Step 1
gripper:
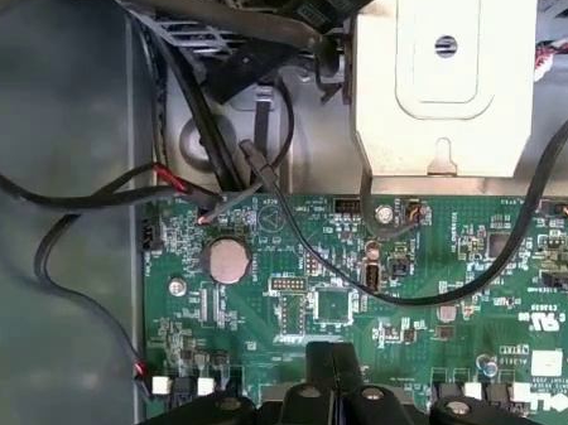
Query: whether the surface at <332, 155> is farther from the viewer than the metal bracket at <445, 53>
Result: yes
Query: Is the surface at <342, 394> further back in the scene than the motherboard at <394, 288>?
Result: no
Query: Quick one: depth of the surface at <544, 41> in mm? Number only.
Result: 194
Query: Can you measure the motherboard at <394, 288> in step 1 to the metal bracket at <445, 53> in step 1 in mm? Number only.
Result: 119
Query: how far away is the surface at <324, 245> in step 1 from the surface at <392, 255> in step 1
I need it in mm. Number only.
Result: 32
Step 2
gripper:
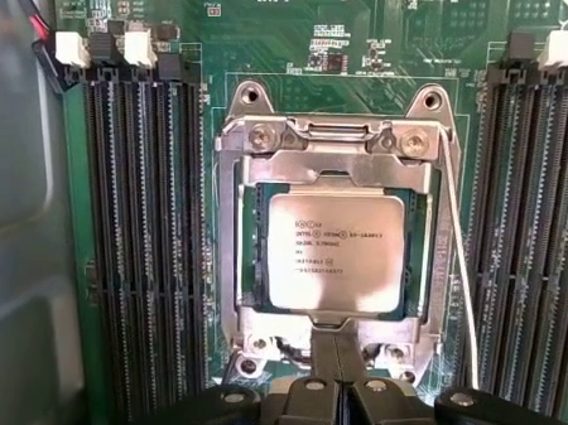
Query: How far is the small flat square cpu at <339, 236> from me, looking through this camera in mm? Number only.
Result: 158
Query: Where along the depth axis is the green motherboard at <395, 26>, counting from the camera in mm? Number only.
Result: 150
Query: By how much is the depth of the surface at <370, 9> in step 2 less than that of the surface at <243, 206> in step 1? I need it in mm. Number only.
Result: 81
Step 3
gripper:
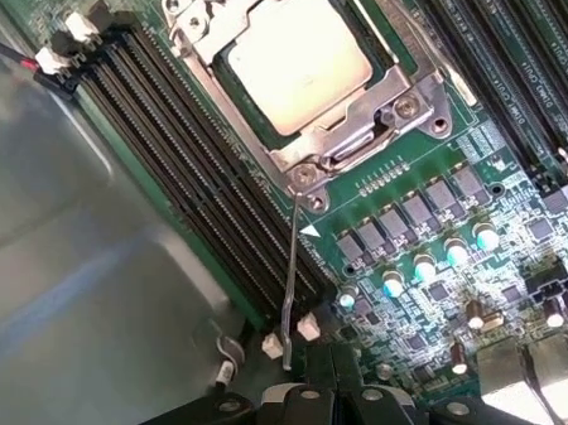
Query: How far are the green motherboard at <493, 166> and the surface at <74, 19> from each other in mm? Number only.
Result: 165
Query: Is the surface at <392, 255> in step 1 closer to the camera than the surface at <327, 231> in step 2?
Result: no
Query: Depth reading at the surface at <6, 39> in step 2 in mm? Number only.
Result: 143
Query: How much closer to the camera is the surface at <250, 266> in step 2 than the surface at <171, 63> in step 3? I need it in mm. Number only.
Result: 35
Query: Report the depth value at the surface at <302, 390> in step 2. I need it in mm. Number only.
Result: 108
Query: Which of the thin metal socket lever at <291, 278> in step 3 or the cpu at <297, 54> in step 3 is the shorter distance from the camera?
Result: cpu
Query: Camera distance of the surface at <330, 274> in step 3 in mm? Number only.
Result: 217
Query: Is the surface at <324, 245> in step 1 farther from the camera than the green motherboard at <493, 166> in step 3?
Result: yes
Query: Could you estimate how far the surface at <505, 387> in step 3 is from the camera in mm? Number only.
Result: 182
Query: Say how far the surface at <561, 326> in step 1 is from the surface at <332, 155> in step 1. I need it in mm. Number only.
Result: 131
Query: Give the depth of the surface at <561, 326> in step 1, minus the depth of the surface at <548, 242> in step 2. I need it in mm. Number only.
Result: 65
